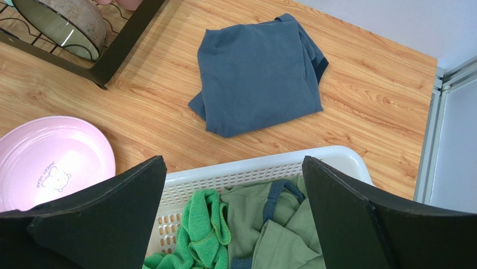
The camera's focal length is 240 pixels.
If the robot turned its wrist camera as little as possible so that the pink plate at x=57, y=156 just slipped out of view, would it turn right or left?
right
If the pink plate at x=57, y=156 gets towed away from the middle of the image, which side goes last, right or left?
right
